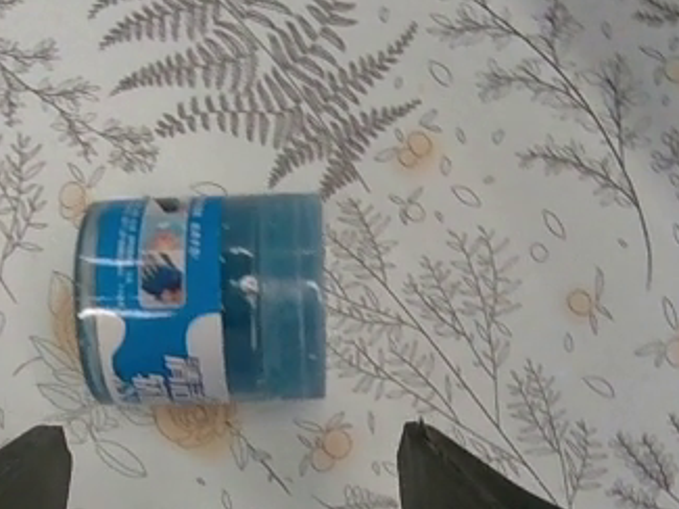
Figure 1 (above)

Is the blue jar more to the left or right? Left.
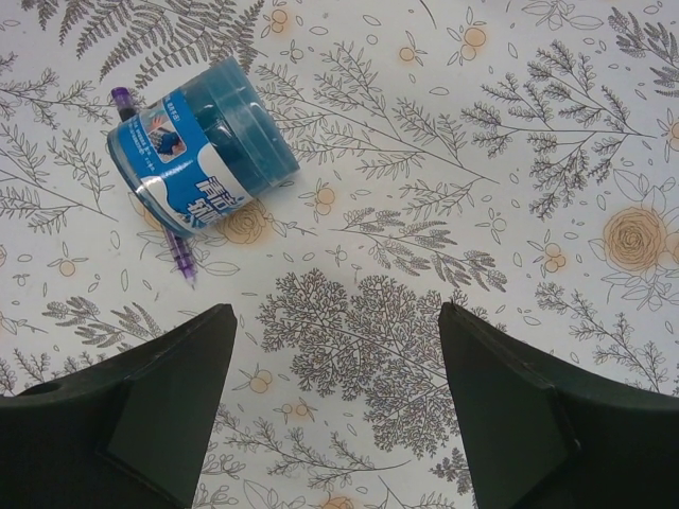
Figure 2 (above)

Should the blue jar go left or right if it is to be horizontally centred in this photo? Right.
